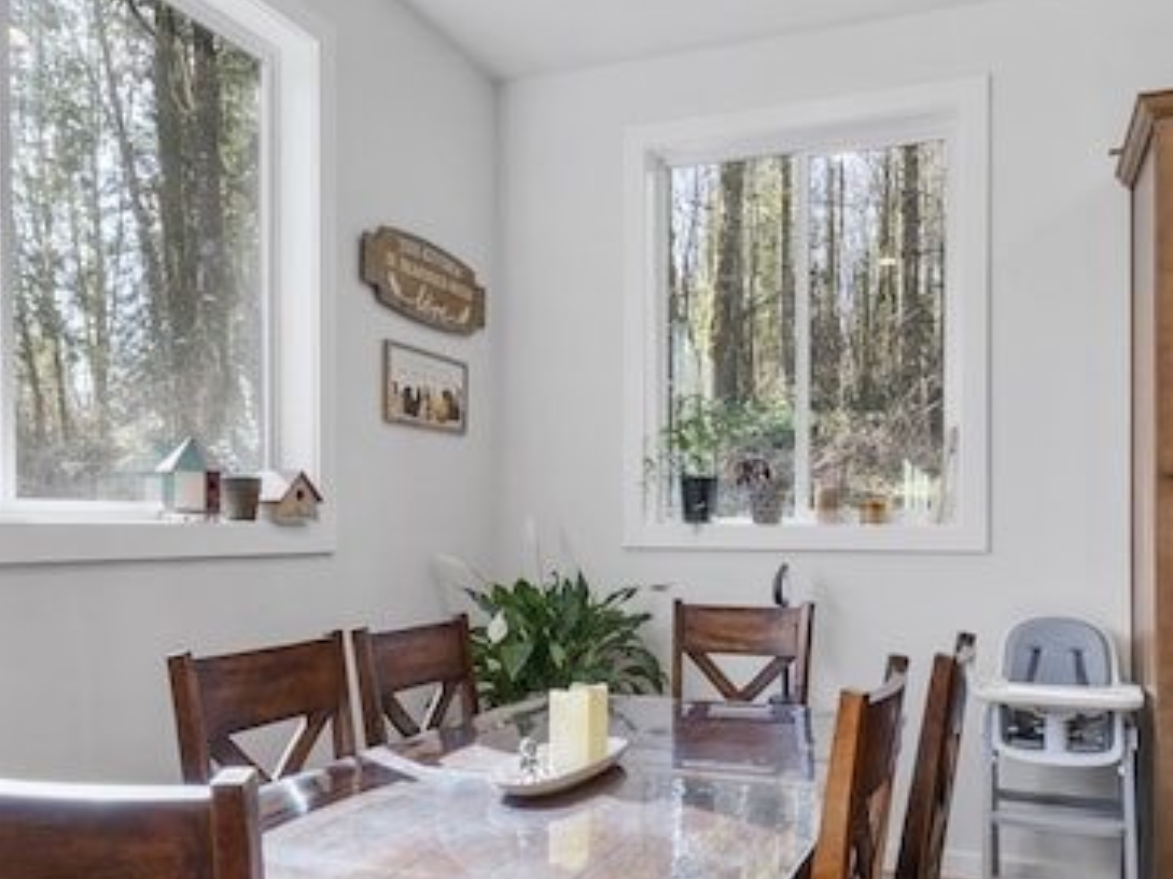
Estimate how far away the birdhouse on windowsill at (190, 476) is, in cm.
257.6
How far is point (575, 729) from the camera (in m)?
1.753
